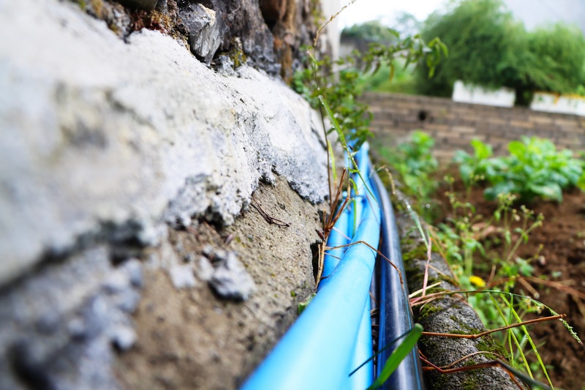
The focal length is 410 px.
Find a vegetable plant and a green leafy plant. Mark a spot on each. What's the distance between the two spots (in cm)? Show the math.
Vegetable plant: pixel (414, 164), depth ≈ 139.8 cm
Green leafy plant: pixel (352, 72), depth ≈ 75.1 cm
Gap in the image plane ≈ 33.3 cm
Depth gap = 139.8 - 75.1 = 64.7 cm
Straight-line distance = √(gap in the image plane² + depth gap²) = √(33.3² + 64.7²) = 72.8 cm
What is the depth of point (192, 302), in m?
0.293
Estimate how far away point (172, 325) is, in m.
0.278
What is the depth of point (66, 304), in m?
0.251
